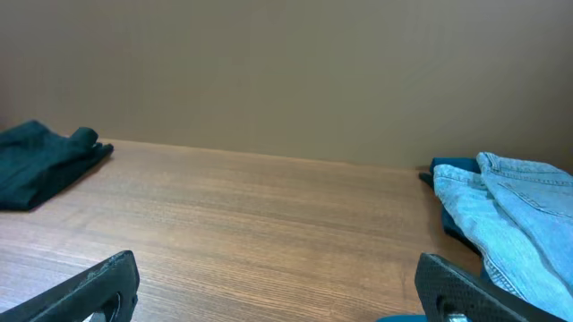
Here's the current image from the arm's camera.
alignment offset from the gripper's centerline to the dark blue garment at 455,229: right by 0.23 metres and down by 0.18 metres
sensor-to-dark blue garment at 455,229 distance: 0.40 metres
